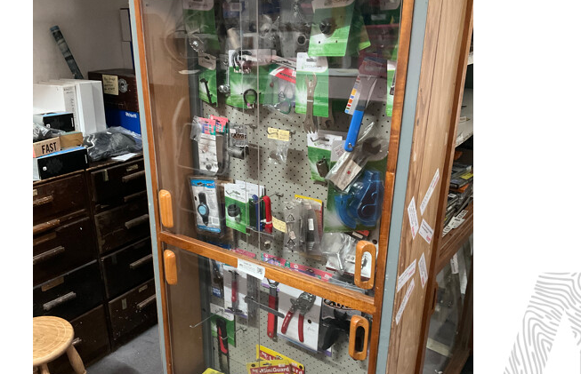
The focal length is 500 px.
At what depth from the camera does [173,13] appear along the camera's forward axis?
5.51ft

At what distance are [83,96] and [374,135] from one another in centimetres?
156

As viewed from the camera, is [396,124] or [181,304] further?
[181,304]

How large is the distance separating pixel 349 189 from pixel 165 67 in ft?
2.52

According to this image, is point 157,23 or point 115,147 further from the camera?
point 115,147

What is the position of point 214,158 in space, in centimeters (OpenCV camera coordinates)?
(-28, -11, 182)

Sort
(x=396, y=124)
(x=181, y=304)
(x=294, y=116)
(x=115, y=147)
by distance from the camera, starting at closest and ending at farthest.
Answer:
(x=396, y=124) < (x=294, y=116) < (x=181, y=304) < (x=115, y=147)

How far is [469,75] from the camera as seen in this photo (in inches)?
77.9

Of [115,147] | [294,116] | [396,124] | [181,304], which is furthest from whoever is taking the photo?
[115,147]

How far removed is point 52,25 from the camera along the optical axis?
8.38ft

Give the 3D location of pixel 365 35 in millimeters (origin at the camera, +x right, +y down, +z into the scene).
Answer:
(202, -411, 1389)

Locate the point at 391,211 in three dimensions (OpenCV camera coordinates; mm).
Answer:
(257, 64, 1279)

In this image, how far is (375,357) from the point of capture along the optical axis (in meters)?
1.43

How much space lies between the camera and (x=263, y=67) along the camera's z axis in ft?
5.21

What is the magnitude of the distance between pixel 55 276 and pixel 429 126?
1.74m

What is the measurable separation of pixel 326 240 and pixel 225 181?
0.44m

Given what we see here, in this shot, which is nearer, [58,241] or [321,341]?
[321,341]

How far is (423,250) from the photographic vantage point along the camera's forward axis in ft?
4.90

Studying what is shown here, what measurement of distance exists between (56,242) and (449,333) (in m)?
1.87

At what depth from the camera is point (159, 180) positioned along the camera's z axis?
1.75m

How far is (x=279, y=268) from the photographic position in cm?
155

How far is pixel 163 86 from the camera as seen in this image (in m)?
1.72

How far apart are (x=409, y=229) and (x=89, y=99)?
70.0 inches
